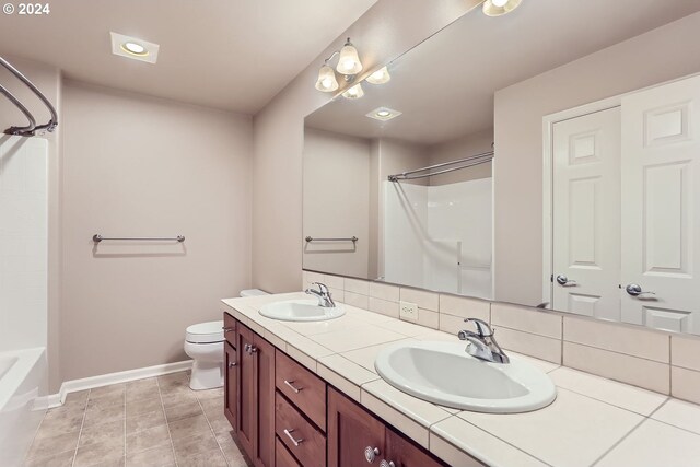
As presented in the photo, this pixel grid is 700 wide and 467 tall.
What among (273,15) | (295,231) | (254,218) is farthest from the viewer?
(254,218)

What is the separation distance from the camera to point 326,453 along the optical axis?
3.34 feet

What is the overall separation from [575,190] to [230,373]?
187 centimetres

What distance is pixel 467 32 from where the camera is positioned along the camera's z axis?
1.30 metres

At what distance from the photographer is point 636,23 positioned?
874 mm

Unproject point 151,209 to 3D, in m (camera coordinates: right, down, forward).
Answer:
(-1.66, -0.20, 2.85)

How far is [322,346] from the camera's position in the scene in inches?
46.8

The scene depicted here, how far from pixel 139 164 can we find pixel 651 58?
316cm

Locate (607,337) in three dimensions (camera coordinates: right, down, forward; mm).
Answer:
(695, 280, 919)

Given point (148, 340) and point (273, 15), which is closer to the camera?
point (273, 15)

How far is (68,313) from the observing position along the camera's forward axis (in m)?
2.54

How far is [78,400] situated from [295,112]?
102 inches

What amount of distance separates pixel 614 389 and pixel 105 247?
125 inches

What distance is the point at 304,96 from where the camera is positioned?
95.0 inches

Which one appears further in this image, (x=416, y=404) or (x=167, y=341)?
(x=167, y=341)

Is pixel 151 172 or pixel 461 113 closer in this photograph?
pixel 461 113

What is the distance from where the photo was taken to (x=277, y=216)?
2805 millimetres

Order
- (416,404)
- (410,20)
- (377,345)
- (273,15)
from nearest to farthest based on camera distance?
1. (416,404)
2. (377,345)
3. (410,20)
4. (273,15)

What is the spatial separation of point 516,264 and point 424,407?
630 millimetres

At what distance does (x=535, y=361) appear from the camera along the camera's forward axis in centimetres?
105

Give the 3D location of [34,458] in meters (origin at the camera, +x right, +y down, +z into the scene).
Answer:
(-1.67, 1.19, 1.81)

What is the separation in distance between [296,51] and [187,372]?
270 centimetres

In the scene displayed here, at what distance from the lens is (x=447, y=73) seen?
141 centimetres
